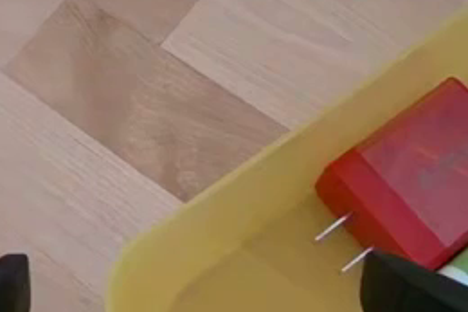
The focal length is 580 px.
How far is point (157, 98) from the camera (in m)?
0.233
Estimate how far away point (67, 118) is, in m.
0.233
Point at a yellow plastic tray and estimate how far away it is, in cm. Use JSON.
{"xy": [233, 302], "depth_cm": 20.6}
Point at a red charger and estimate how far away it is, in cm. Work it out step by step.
Position in the image: (422, 188)
Endpoints: (375, 134), (465, 244)
Span in pixels = √((465 - 375)² + (244 - 134)²) = 142 px
Actual span ≈ 4.3 cm
Distance from the camera = focal length × actual span / span in pixels = 580 × 4.3 / 142 = 17.6 cm
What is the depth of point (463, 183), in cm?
18.2
